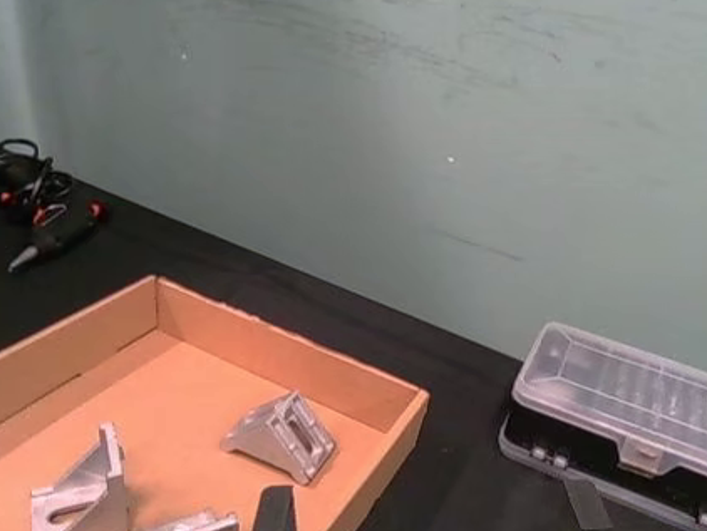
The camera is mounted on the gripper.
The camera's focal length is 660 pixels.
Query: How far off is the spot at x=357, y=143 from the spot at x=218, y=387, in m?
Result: 0.456 m
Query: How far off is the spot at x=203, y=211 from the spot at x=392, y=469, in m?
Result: 0.691 m
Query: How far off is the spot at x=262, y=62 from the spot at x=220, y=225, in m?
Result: 0.251 m
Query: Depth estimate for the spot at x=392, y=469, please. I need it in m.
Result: 0.357 m
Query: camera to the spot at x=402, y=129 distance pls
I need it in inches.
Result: 29.9 in
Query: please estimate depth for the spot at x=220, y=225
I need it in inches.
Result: 38.1 in
